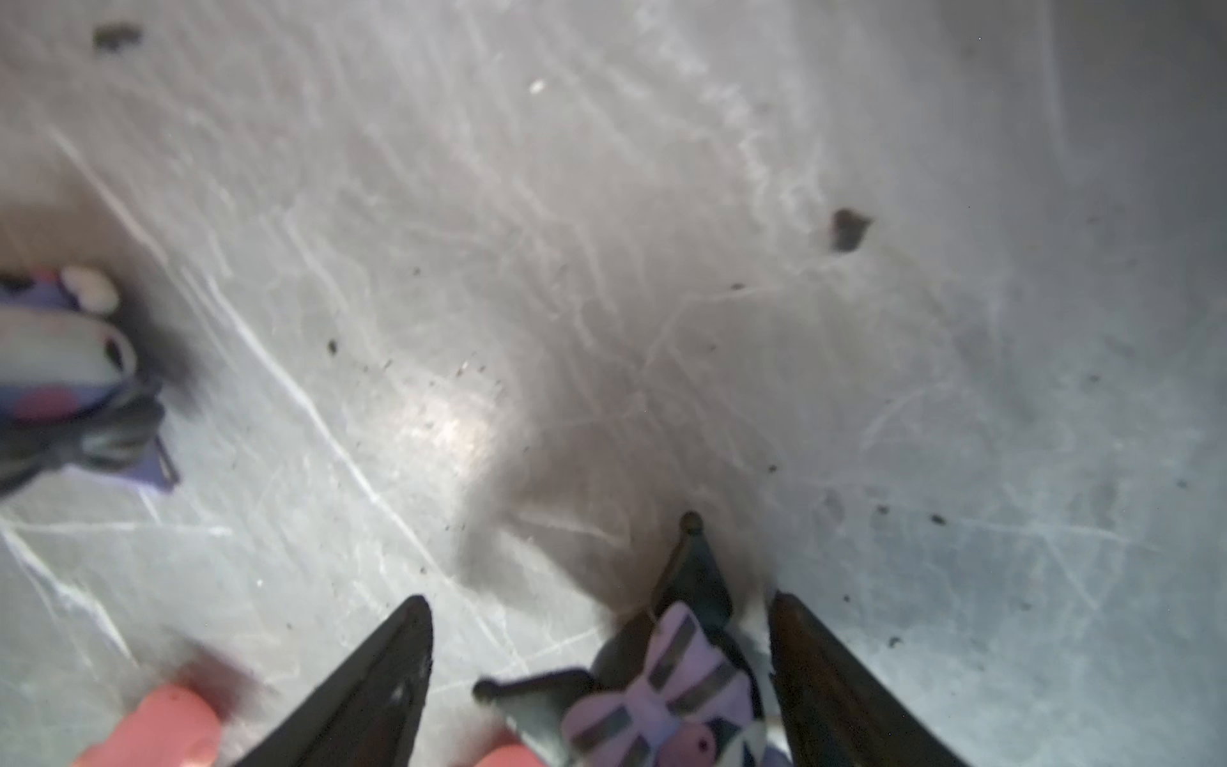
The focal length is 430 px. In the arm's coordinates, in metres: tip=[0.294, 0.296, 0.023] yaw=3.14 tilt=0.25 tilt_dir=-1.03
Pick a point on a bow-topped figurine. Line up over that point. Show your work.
Bow-topped figurine: at (657, 684)
Spot straight below the gripper: (594, 616)
Offset right in the picture ≈ 0.014 m
Offset up in the picture ≈ 0.001 m
Picture right, in the arm's axes = (cos(yaw), sin(yaw)) = (cos(3.14), sin(3.14)) = (-1.000, 0.002)
Picture up, in the arm's axes = (-sin(yaw), cos(yaw)) = (-0.002, -1.000)
Move = offset right · picture right + offset up · picture up = 0.014 · (-1.000, 0.002) + 0.001 · (-0.002, -1.000) = (-0.014, -0.001) m
Target = tip + move = (0.294, 0.296) + (-0.014, -0.001) = (0.280, 0.295) m
Distance to move = √((-0.014)² + (-0.001)²) = 0.014 m
Lined up before the move (within 0.02 m)? 0.014 < 0.02, so yes
